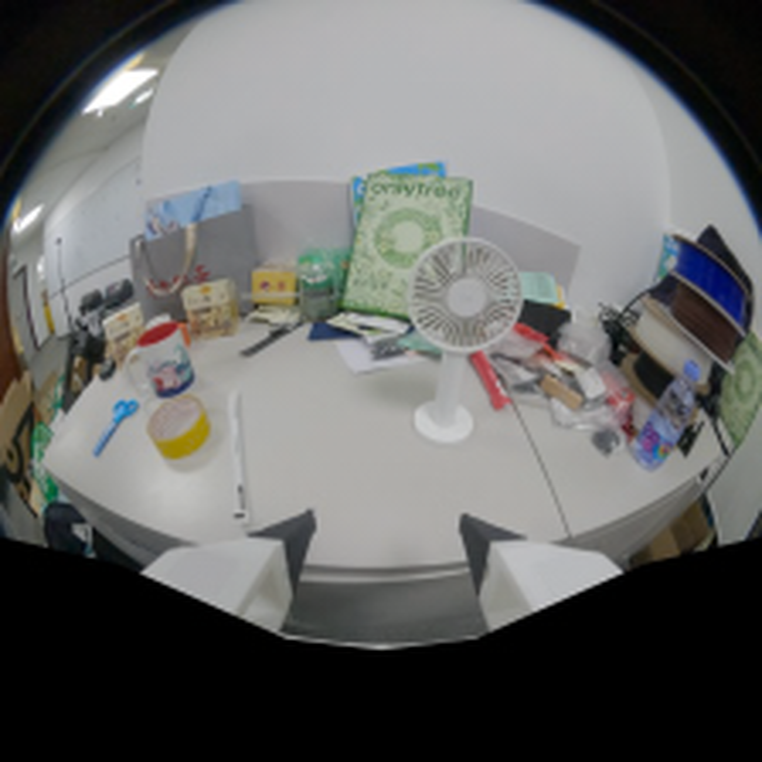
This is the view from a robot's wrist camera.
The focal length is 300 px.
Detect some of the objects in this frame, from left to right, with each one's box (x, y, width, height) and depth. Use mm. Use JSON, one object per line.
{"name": "red and white mug", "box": [126, 323, 68, 75], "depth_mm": 339}
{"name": "gray paper bag", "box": [129, 208, 130, 112], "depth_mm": 482}
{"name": "yellow tape roll", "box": [146, 395, 65, 64], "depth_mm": 323}
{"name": "yellow box", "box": [180, 279, 58, 58], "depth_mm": 489}
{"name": "yellow box", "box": [252, 262, 44, 44], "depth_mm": 558}
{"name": "green bag", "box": [340, 173, 133, 147], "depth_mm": 485}
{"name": "white fan", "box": [408, 238, 116, 204], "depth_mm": 245}
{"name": "red marker", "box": [469, 350, 41, 58], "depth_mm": 416}

